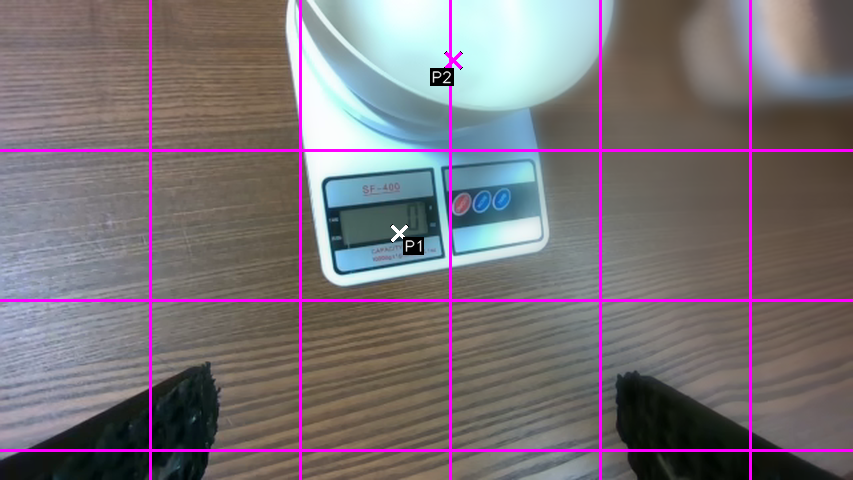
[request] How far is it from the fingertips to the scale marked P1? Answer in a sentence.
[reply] The gap from the gripper tips to the scale marked P1 is around 6.5 inches.
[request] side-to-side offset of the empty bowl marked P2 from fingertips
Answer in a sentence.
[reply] Measured left/right from the fingertips, the empty bowl marked P2 sits 0.6 inches to the right.
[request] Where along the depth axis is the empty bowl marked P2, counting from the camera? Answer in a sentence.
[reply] The estimated depth of the empty bowl marked P2 from the camera is 10.3 inches.
